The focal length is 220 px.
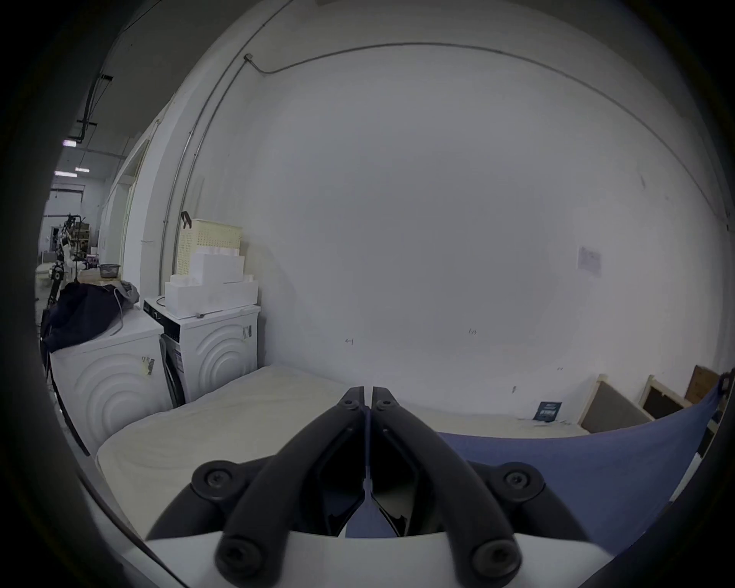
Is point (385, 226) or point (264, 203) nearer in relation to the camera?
point (385, 226)

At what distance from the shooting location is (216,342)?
36.40 inches

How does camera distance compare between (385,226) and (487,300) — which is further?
(385,226)

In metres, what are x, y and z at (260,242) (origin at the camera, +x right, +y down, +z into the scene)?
(-0.780, -0.380, 1.414)

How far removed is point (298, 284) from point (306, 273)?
0.305 ft

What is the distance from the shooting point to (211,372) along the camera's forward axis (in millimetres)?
888

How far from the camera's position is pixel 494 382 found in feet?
3.285

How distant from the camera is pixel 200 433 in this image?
1.770 ft

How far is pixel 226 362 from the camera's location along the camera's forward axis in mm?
994

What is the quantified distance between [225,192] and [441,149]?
1.781 m

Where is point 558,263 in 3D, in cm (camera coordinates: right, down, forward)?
(102.1, -16.6, 86.4)

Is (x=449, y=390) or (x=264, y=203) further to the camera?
(x=264, y=203)

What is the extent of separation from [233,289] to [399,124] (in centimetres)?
139.7

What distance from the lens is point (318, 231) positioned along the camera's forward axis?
1.265m

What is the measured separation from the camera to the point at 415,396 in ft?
3.731

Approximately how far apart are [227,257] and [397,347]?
1038mm

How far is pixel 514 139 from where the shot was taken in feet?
2.861

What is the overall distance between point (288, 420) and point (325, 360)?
533mm

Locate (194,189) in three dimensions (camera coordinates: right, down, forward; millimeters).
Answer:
(-1398, -848, 1242)

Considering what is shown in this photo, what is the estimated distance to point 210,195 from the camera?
140.6 cm

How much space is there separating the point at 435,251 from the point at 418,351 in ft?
1.768
